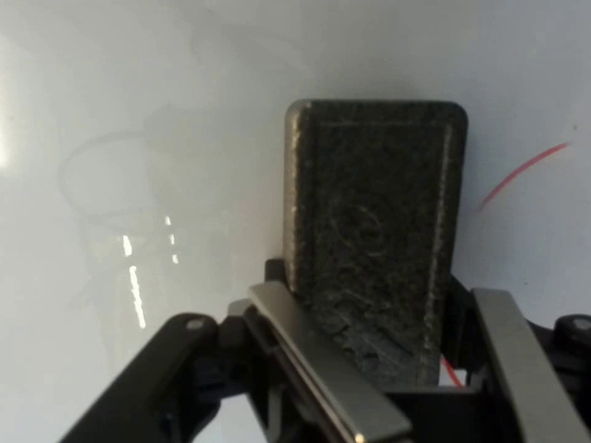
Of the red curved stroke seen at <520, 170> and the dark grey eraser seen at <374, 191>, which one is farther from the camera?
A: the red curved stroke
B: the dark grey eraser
A: the red curved stroke
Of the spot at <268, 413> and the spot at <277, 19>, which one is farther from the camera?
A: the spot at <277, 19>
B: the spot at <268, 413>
A: the spot at <277, 19>
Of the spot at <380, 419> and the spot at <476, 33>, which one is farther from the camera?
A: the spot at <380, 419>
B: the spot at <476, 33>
B: the spot at <476, 33>
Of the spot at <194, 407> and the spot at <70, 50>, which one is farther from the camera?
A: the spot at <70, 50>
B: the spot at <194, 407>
A: the spot at <70, 50>
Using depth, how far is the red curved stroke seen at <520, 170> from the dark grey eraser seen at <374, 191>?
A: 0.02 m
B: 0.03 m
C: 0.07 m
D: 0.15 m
C: 0.07 m
